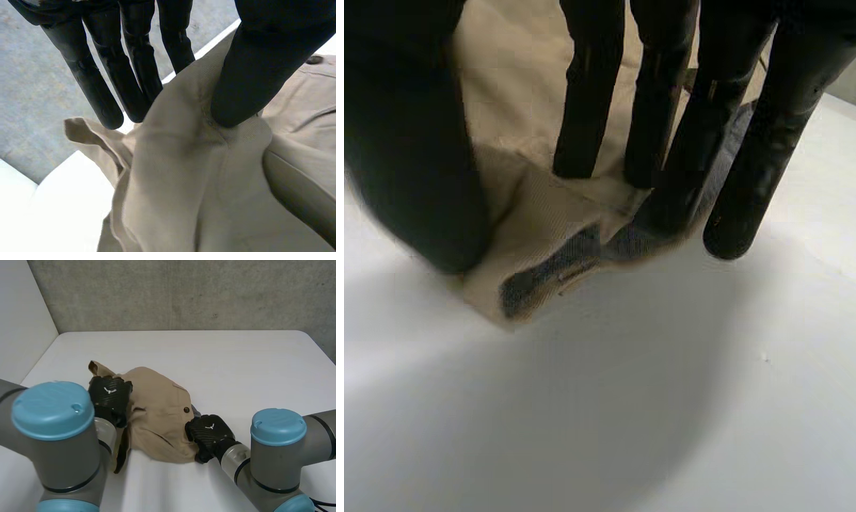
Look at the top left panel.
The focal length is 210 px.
Q: Give the depth of point (21, 116) relative to the camera. (in cm) A rough figure will do. Spell it out.
A: Sixty-four centimetres
Q: Is point (1, 194) nearer to the point the photo was taken from than point (83, 100)?
A: Yep
Q: Nearer to camera: point (2, 151), or point (87, 170)?
A: Point (87, 170)
Q: What distance separates point (38, 107) from the camera, in cm? A rough figure will do. Spell it out.
A: Sixty-five centimetres
Q: Compute the depth of point (33, 206) in camera coordinates. (in cm) A rough figure will do. Spell it out.
A: Fifty-seven centimetres
Q: How much distance lies between point (87, 170) and point (33, 206), point to point, in cm? A rough figure will do. Spell it out.
A: Twenty centimetres
